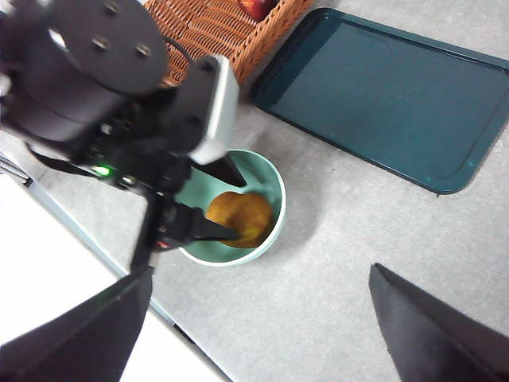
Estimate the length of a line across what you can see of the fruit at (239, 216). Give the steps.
True size ≈ 5.3 cm
Opposite edges: (239, 193), (239, 247)
Size in pixels = 247 − 193 = 54 px
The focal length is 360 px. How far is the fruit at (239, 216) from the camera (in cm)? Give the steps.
Distance = focal length × true size ÷ size in pixels = 360 × 5.3 ÷ 54 = 35.3 cm
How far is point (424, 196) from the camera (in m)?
0.349
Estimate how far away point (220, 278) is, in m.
0.376
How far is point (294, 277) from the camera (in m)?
0.354
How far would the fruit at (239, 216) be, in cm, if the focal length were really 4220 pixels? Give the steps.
Distance = focal length × true size ÷ size in pixels = 4220 × 5.3 ÷ 54 = 414.2 cm
